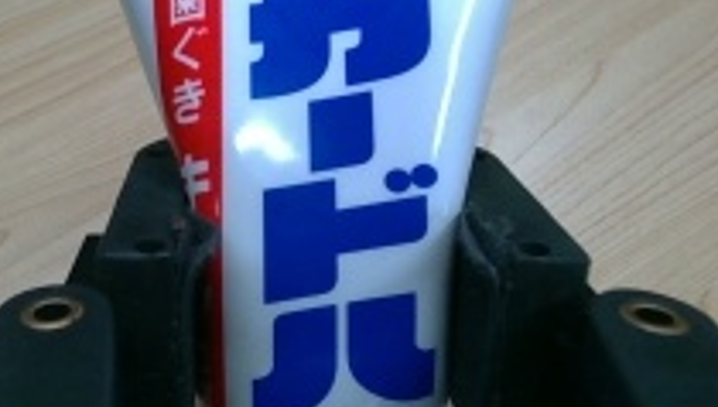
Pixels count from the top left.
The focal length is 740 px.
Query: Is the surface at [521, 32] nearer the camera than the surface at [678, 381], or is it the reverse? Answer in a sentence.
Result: Of the surface at [678, 381] and the surface at [521, 32], the one nearer the lens is the surface at [678, 381].
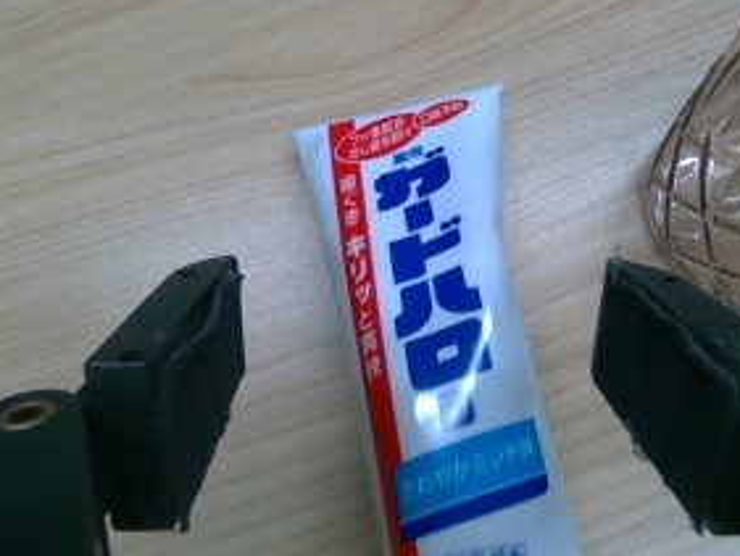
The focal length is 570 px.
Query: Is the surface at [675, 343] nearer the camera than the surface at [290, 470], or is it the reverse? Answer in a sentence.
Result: Of the surface at [290, 470] and the surface at [675, 343], the one nearer the lens is the surface at [675, 343].
